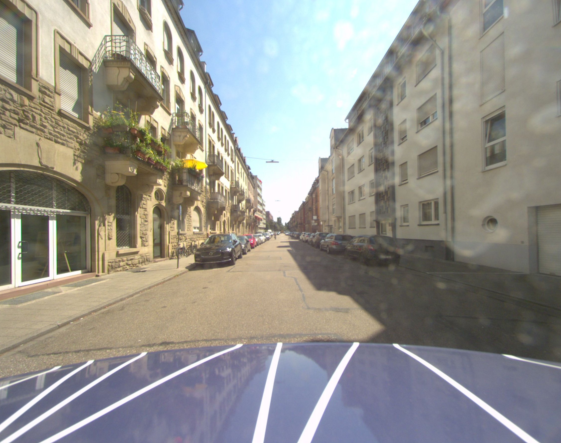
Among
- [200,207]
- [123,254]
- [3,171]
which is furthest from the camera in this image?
[200,207]

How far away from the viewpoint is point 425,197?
42.8 feet

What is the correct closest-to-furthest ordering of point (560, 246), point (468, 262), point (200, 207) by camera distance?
point (560, 246) → point (468, 262) → point (200, 207)

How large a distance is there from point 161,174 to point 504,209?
14319mm

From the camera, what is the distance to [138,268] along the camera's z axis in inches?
405

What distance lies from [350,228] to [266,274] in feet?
62.5

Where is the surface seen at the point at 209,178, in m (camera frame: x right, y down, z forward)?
(-7.18, -4.29, 23.06)

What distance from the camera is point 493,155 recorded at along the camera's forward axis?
427 inches

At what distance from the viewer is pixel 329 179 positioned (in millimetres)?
37980

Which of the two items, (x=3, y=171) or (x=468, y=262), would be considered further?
(x=468, y=262)

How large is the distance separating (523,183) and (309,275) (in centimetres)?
805

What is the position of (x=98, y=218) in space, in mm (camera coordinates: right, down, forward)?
(-6686, -98, 8262)

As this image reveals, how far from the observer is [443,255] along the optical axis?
11.6m

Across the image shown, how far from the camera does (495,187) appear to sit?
8847 millimetres

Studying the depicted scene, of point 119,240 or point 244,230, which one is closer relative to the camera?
point 119,240

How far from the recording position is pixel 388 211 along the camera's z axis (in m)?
17.3

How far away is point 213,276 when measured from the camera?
9060mm

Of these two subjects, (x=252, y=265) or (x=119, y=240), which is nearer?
(x=119, y=240)

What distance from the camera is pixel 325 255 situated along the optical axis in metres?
15.6

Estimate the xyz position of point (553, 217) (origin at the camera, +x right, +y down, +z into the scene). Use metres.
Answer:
(8.72, -0.12, 7.26)

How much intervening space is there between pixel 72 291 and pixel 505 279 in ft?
45.1

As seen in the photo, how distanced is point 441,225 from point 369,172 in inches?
396

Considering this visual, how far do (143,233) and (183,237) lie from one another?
4.56 meters
